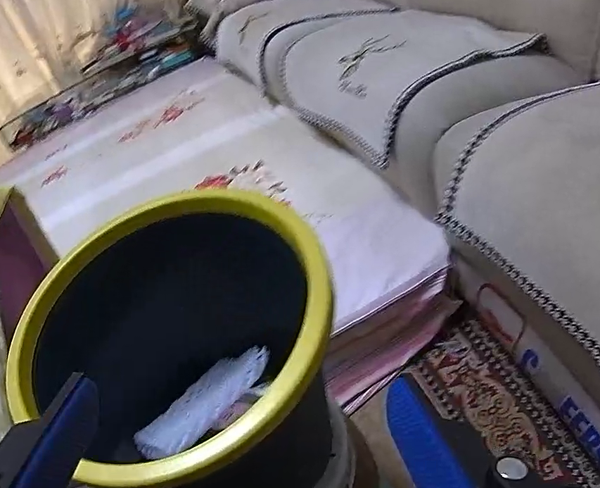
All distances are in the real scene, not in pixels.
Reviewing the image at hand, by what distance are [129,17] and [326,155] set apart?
6.687ft

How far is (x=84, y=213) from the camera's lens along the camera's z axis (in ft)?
4.474

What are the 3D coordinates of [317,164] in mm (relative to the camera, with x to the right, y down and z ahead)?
(52, -225, 1218)

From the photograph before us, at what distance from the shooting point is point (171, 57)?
2.273m

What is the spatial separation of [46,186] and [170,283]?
5.269 ft

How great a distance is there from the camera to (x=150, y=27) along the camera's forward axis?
7.802ft

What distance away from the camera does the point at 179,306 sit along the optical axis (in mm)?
388

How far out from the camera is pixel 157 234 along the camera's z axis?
353 millimetres

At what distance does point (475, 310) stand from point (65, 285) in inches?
32.52

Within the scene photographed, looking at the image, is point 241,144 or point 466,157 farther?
point 241,144

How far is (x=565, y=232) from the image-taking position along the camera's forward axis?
1.762 ft

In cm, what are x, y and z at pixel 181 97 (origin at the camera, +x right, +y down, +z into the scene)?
(-54.3, -70.1, 192.0)

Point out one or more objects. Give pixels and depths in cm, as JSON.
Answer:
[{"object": "patterned rug", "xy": [511, 369], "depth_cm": 85.2}, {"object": "beige sofa", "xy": [596, 102], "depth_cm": 66.6}]

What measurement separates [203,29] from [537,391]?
2029 mm

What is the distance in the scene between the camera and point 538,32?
94.7 centimetres

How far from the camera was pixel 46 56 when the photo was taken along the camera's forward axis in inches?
90.74

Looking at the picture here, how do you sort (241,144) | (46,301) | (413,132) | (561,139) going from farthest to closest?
(241,144) > (413,132) > (561,139) > (46,301)

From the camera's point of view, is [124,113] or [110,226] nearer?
[110,226]
